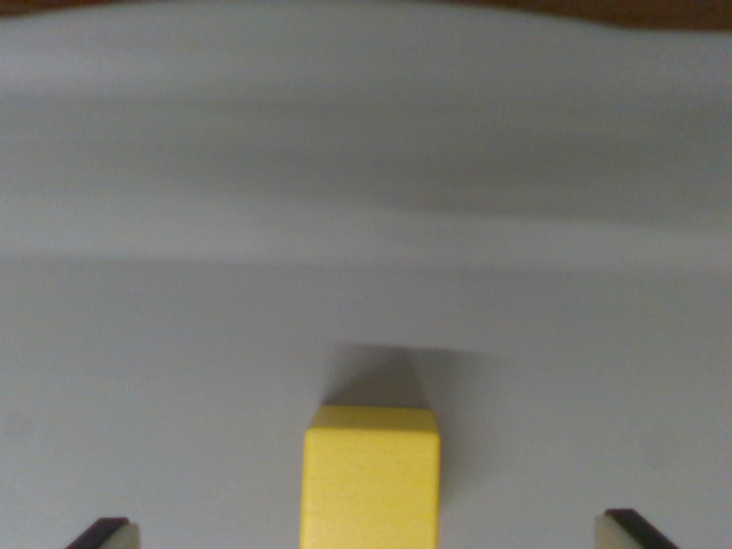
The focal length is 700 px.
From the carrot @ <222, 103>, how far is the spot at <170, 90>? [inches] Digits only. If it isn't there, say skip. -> skip
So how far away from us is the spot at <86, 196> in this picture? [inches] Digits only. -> 10.7
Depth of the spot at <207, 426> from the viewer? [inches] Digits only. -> 10.8
